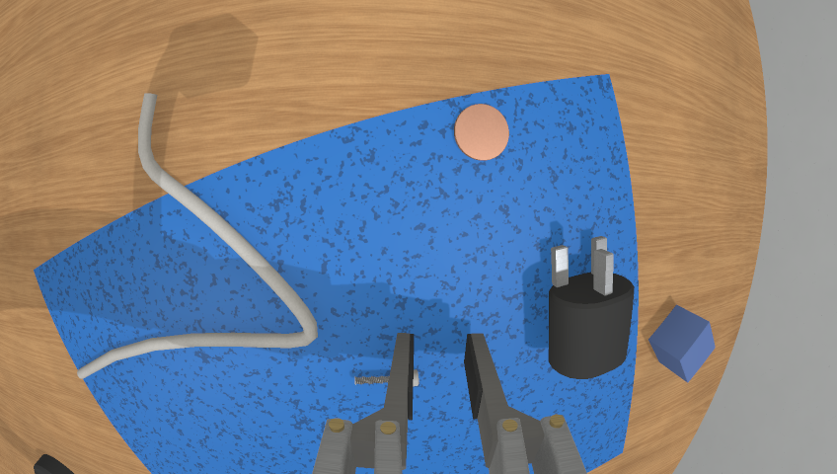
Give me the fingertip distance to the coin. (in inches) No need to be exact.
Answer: 4in
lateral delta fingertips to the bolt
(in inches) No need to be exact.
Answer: 1in left
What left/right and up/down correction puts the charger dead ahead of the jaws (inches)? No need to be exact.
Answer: 2in right; 1in up
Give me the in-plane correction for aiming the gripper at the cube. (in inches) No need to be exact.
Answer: 6in right; 1in down
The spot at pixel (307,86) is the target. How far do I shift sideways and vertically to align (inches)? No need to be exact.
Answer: 2in left; 4in up
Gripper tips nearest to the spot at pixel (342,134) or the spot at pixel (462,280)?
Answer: the spot at pixel (462,280)
